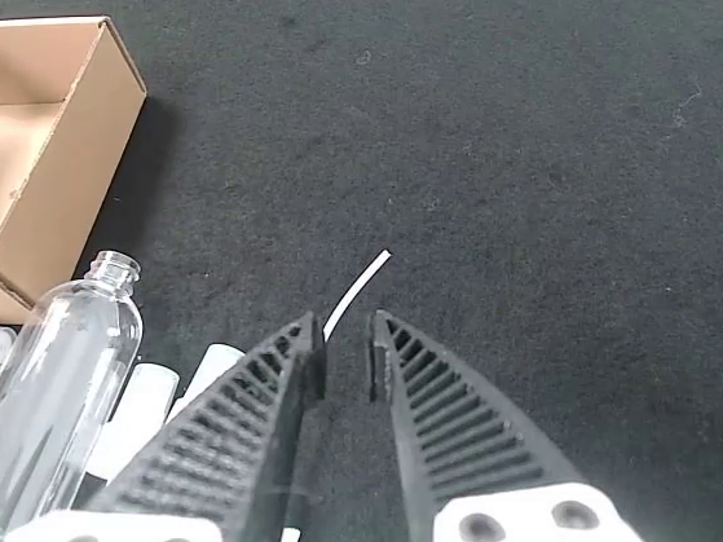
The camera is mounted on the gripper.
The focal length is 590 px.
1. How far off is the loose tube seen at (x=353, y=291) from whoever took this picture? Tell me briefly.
About 23.8 centimeters from the camera.
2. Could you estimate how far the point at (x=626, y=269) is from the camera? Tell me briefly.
About 22.8 centimeters.
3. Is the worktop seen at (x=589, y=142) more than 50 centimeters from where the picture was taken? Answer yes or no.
no
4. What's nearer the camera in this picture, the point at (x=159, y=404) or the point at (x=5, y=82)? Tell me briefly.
Looks like the point at (x=159, y=404).
